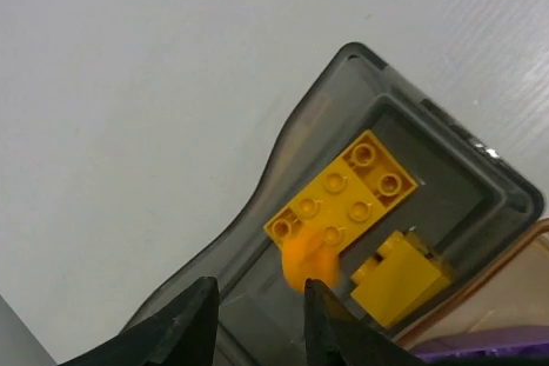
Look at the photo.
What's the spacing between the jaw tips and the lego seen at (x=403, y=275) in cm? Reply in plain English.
Right now, the lego seen at (x=403, y=275) is 6.1 cm from the gripper tips.
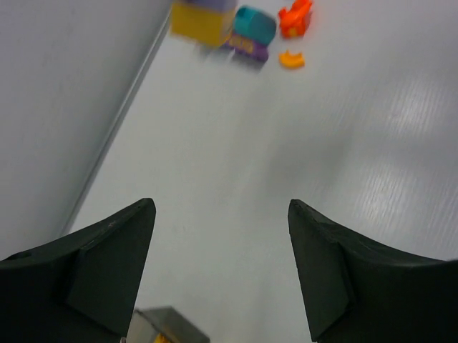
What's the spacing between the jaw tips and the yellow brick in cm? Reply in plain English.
Right now, the yellow brick is 11.0 cm from the gripper tips.
